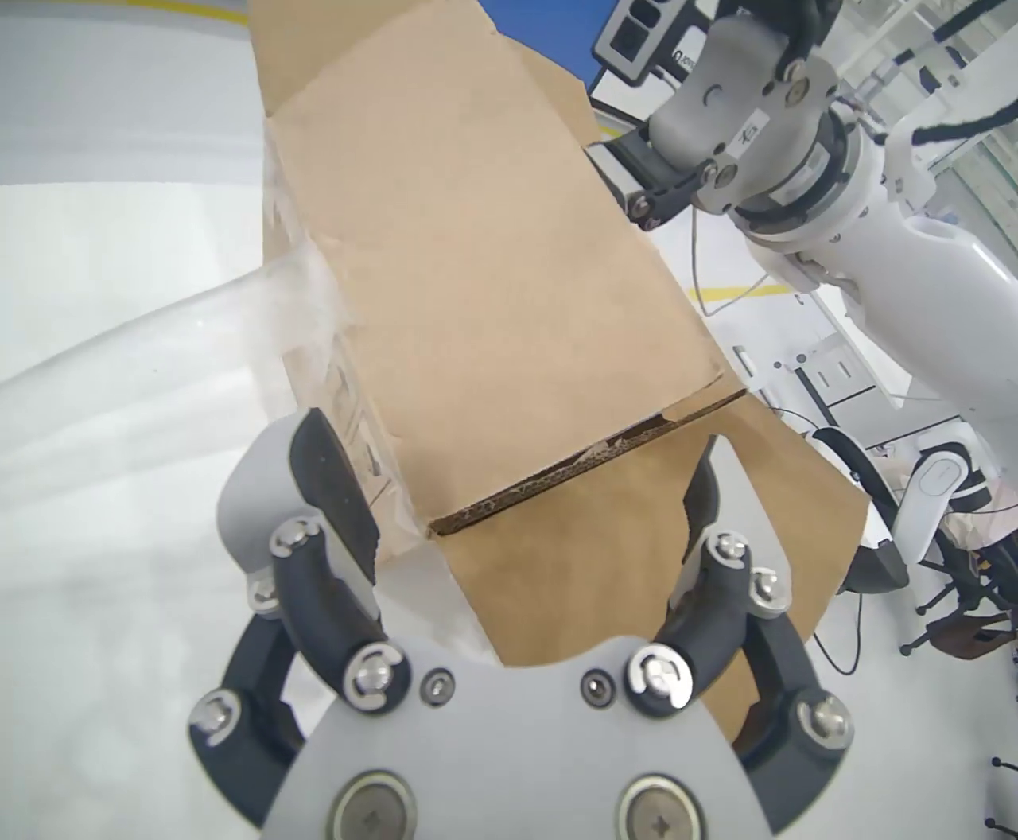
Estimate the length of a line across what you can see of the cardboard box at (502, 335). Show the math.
Actual size ≈ 13.8 cm
Edge pixels: (367, 428), (645, 237)
Apparent size = √((645 - 367)² + (428 - 237)²) = 337 px
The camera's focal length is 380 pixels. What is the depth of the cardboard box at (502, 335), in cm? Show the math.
Distance from the camera = focal length · actual size / apparent size = 380 · 13.8 / 337 = 15.6 cm
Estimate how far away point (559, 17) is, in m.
1.966
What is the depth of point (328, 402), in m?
0.203
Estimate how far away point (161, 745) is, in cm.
18.0
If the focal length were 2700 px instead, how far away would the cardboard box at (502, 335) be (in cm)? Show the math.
Distance from the camera = focal length · actual size / apparent size = 2700 · 13.8 / 337 = 110.6 cm
